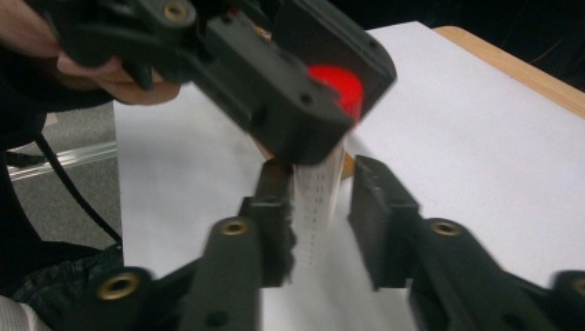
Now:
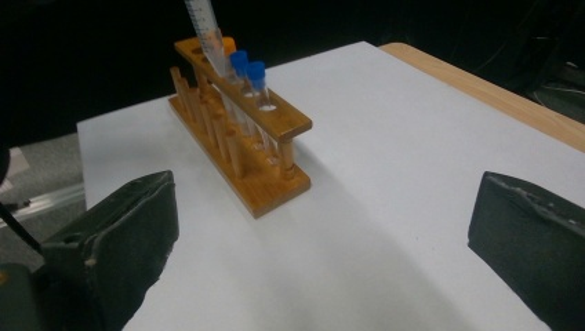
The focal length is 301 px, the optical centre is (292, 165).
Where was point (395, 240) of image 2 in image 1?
hidden
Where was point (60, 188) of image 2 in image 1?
[85, 145]
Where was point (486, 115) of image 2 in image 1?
[555, 115]
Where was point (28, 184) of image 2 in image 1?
[55, 138]
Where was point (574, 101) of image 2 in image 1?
out of view
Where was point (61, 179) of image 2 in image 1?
[87, 137]
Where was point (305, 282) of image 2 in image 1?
[347, 277]
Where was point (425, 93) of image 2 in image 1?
[484, 83]
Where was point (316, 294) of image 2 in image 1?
[358, 292]
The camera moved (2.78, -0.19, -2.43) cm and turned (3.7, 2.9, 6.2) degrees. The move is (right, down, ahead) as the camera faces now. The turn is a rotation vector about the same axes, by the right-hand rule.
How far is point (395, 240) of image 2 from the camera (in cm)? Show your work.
Same point in image 1: hidden, so can't triangulate
Depth by eye: about 26.5 cm
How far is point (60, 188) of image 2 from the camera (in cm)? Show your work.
Same point in image 1: (85, 145)
Lens distortion: small
With the camera's turn undone = (85, 145) rotated by (-3.7, -2.9, -6.2) degrees = (62, 188)
Shift in x = 62 - 60 = 2 px, too small to triangulate
Depth by eye: about 122.4 cm
